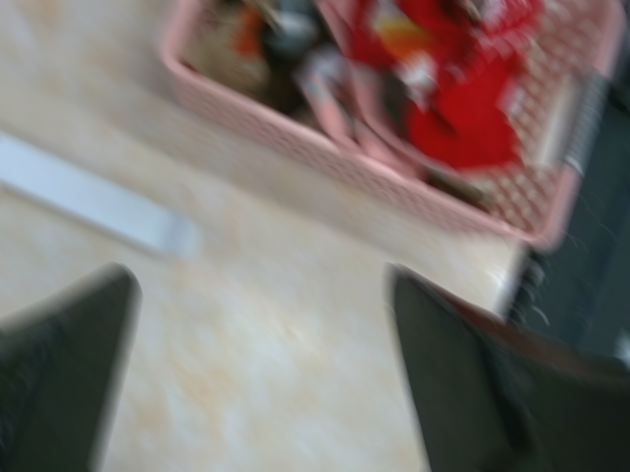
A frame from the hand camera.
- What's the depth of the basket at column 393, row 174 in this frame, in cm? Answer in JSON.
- {"answer_cm": 28.5}
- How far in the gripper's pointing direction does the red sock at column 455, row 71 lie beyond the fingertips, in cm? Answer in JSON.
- {"answer_cm": 13.7}
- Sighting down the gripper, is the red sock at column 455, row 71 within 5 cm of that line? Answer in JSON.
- {"answer": false}
